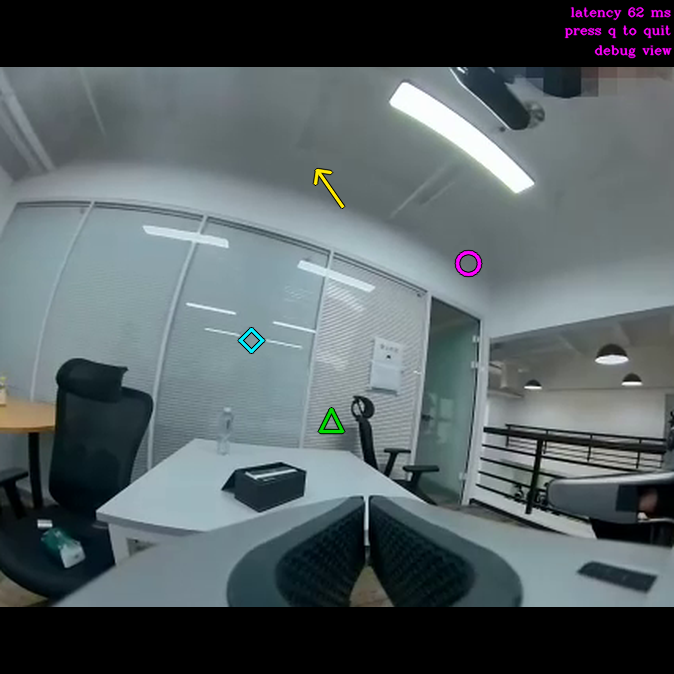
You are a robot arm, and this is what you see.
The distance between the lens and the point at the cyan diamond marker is 174 centimetres.
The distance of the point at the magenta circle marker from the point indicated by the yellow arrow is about 207 centimetres.
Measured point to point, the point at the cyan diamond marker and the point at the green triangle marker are 87 centimetres apart.
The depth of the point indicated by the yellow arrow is 231 centimetres.
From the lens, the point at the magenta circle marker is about 277 centimetres away.
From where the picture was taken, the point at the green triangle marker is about 179 centimetres away.
